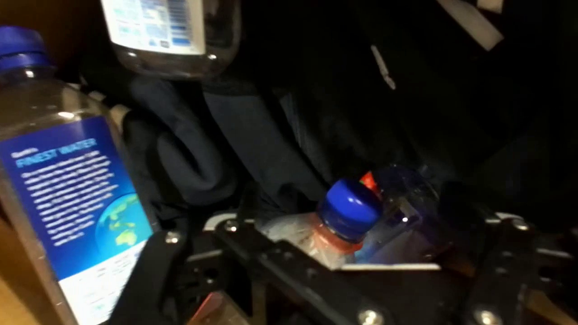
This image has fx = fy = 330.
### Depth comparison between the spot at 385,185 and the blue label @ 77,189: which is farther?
The spot at 385,185.

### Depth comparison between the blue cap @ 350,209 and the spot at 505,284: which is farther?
The blue cap @ 350,209.

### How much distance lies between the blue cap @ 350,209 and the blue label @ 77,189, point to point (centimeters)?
14.4cm.

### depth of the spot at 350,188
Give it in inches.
7.1in.

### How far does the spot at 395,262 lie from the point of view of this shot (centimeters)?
22.5cm.

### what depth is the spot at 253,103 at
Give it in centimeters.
20.1cm.

